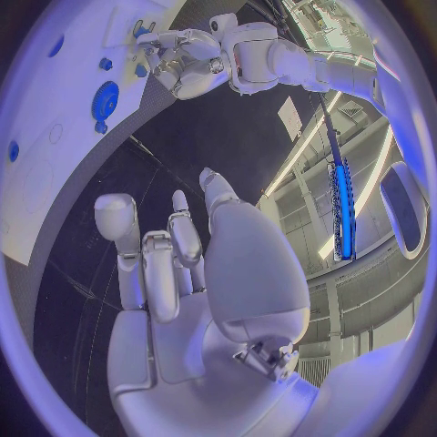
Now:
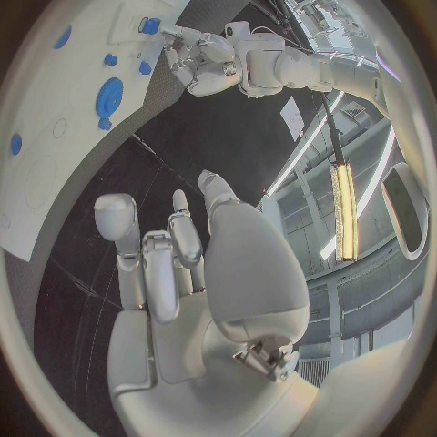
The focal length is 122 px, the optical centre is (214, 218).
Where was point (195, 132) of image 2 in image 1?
[192, 133]
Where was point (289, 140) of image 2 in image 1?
[286, 140]
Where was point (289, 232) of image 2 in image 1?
[288, 232]
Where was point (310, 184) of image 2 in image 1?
[309, 183]
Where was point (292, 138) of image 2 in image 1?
[290, 138]
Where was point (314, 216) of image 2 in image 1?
[312, 215]
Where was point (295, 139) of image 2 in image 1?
[293, 139]
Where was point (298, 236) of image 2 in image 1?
[296, 235]
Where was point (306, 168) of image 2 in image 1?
[304, 168]
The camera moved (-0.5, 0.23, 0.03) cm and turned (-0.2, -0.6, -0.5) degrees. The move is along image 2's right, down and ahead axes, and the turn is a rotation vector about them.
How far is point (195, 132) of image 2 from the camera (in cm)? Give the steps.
Same point in image 1: (192, 133)
Lens distortion: too large to triangulate
Estimated depth ~ 85.1 cm
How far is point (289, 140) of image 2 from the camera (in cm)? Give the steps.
Same point in image 1: (286, 140)
Lens distortion: too large to triangulate
Estimated depth ~ 96.8 cm
